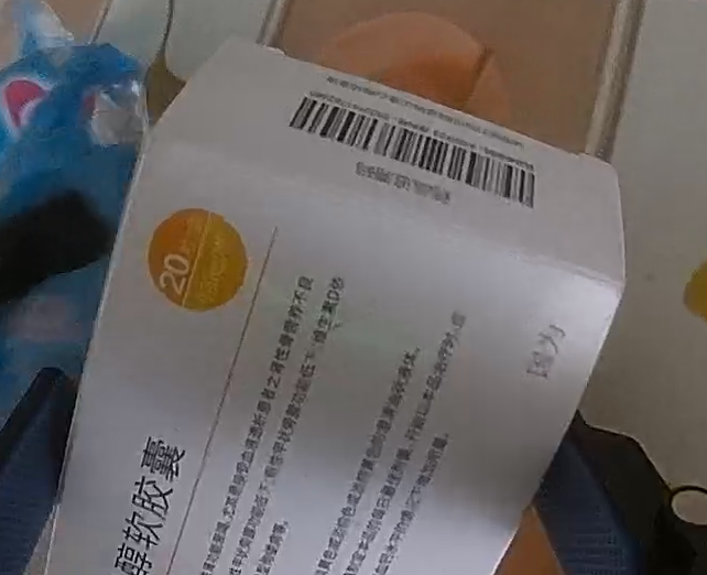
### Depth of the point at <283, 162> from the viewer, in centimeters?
9.8 centimeters.

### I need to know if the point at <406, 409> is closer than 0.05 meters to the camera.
Nope.

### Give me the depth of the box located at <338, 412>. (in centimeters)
10.5 centimeters.

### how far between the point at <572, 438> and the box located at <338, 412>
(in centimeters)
3.8 centimeters.

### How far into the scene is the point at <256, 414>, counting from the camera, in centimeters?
10.6 centimeters.

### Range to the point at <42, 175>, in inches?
6.5 inches.

